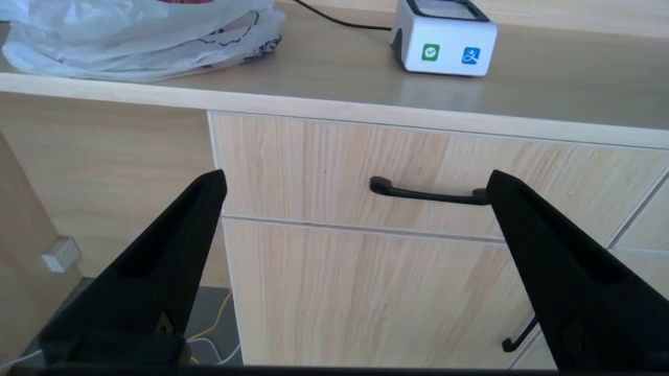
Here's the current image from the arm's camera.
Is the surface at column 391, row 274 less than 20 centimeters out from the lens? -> No
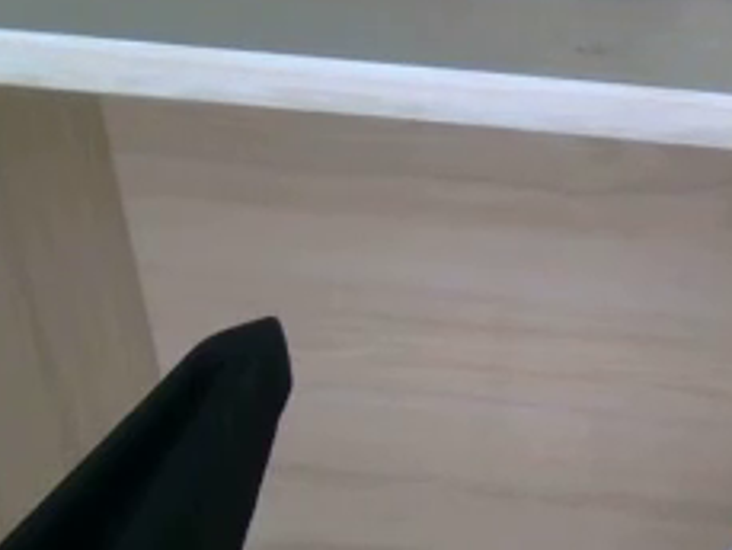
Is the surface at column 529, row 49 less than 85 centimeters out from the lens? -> Yes
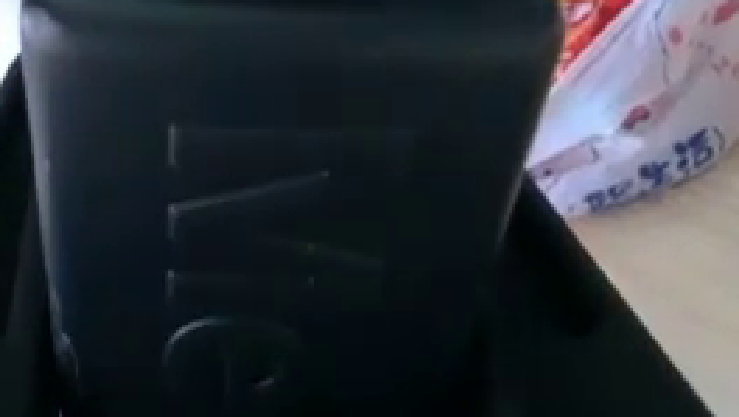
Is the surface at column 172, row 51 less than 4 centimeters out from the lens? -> No
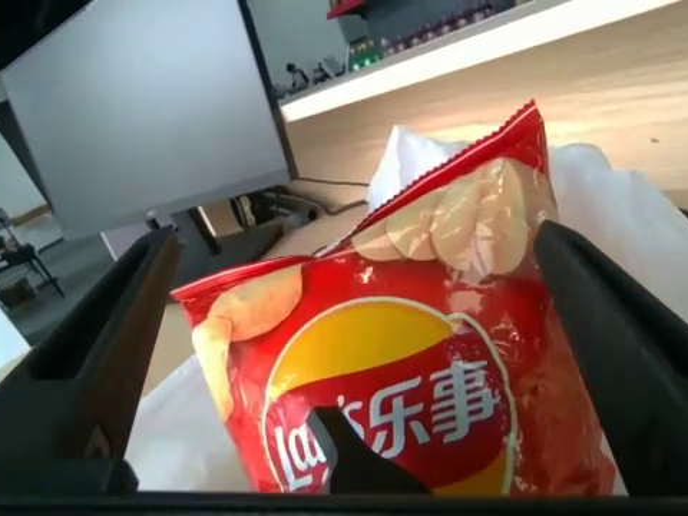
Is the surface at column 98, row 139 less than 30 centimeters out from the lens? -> No
